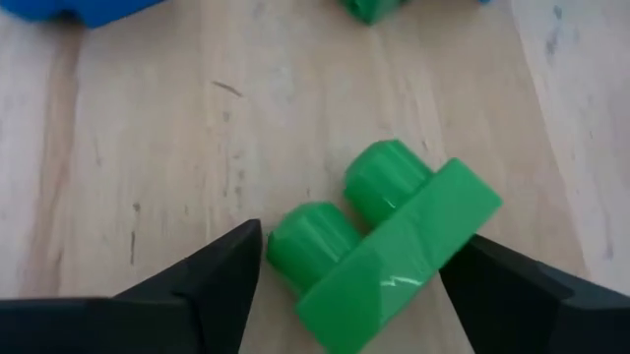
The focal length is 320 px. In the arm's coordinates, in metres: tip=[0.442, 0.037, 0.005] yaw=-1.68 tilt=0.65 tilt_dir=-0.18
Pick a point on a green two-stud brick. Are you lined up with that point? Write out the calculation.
Green two-stud brick: at (384, 245)
Where the gripper would land if lowered straight down: (347, 232)
Offset right in the image ≈ 0.006 m
Offset up in the image ≈ -0.006 m
Image right, in the arm's axes = (cos(yaw), sin(yaw)) = (cos(-1.68), sin(-1.68)) = (-0.109, -0.994)
Image up, in the arm's axes = (-sin(yaw), cos(yaw)) = (0.994, -0.109)
Move = offset right * image right + offset up * image up = 0.006 * (-0.109, -0.994) + (-0.006) * (0.994, -0.109) = (-0.007, -0.005) m
Target = tip + move = (0.442, 0.037) + (-0.007, -0.005) = (0.435, 0.032) m
Distance to move = sqrt((-0.007)^2 + (-0.005)^2) = 0.009 m
Lined up (within 0.02 m)? 0.009 < 0.02, so yes
